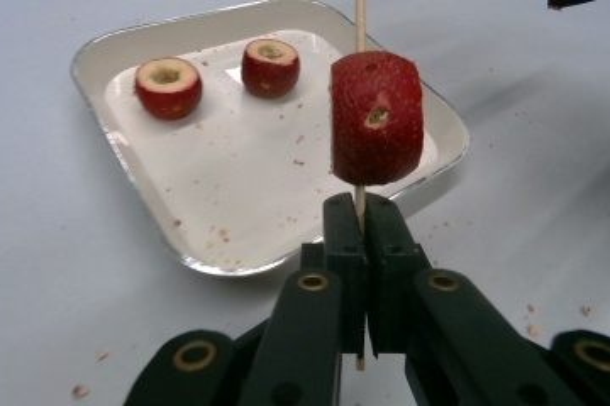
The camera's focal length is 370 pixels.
In this picture, how far from the camera is the white tray (mm)? 164 millimeters
In this picture, how far from the camera is the cored red fruit seen at (x=377, y=95) (mm)? 71 millimeters
Let's figure out how wide the cored red fruit seen at (x=377, y=95) is. I need it in mm. 18 millimeters
wondering how long the cored red fruit seen at (x=377, y=95) is
I need it in mm. 27 millimeters
